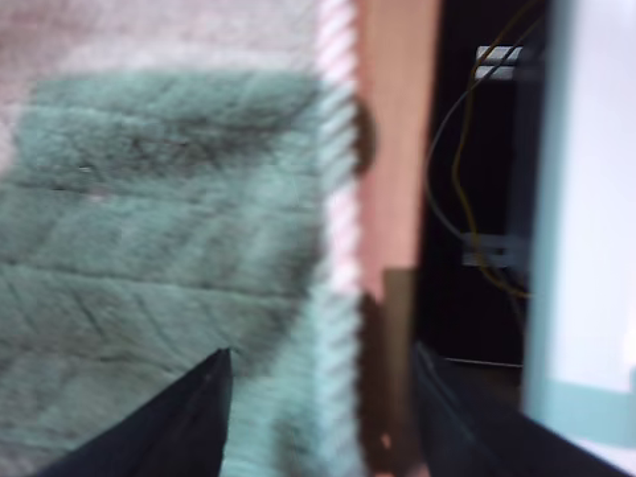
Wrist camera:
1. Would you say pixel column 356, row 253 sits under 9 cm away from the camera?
no
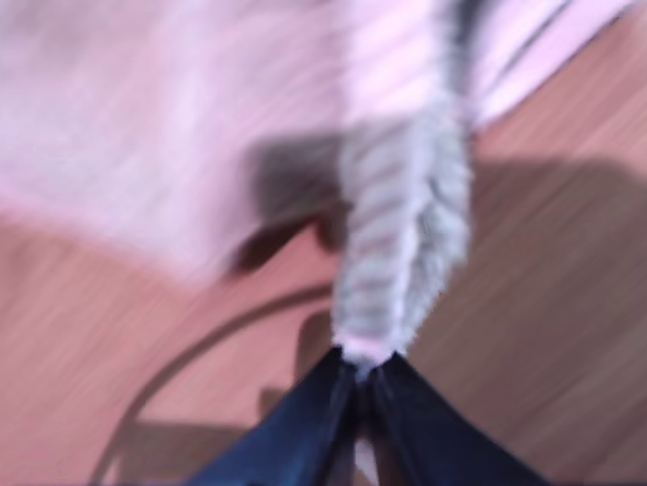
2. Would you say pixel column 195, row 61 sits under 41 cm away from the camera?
yes
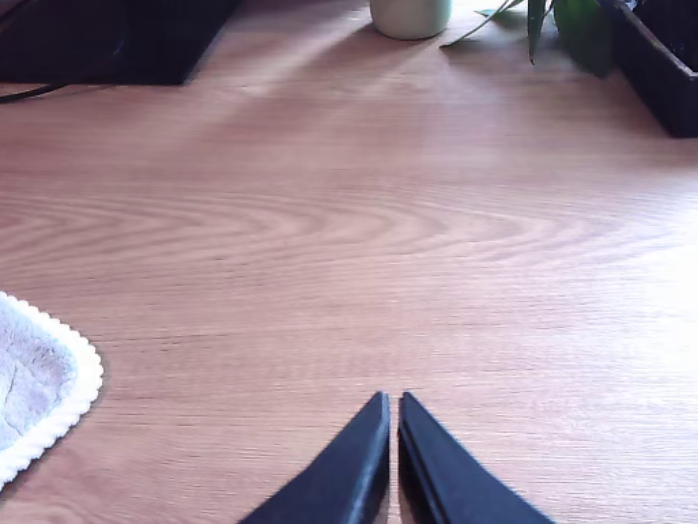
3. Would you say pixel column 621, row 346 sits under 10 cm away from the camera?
no
